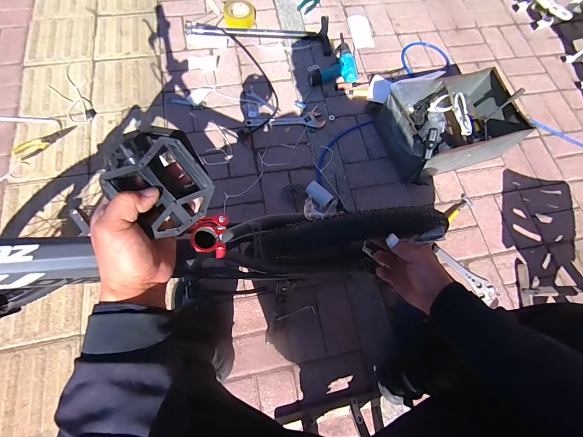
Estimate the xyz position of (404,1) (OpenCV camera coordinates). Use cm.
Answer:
(50.2, -96.5, 126.3)

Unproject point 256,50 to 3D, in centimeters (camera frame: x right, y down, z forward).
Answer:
(-13.7, -66.9, 113.2)

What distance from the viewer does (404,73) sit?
1.161 metres

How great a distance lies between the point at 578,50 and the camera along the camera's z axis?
48.24 inches

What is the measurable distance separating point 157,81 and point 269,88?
409mm

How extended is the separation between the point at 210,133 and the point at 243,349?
0.711 m

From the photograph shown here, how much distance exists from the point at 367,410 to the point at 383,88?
1.072m

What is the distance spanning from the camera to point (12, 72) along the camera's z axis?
1.003 meters

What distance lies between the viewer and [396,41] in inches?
47.43

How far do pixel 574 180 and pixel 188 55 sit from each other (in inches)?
59.41

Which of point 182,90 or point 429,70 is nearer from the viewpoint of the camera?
point 182,90

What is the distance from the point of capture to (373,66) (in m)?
1.156

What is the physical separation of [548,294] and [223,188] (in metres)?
1.037

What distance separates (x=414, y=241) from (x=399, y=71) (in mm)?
952

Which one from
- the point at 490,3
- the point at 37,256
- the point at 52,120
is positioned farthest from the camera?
the point at 490,3

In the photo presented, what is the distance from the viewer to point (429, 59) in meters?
1.181

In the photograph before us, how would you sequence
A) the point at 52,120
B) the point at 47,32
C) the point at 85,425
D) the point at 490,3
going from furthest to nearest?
the point at 490,3 → the point at 47,32 → the point at 52,120 → the point at 85,425

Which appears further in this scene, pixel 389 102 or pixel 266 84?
pixel 266 84

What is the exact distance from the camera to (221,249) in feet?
1.263

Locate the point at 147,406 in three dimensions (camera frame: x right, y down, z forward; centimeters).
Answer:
(-12.5, 16.3, 24.7)

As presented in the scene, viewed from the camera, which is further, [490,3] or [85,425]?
[490,3]

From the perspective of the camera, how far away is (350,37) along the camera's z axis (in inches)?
46.79

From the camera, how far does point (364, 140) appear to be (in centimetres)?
103.4
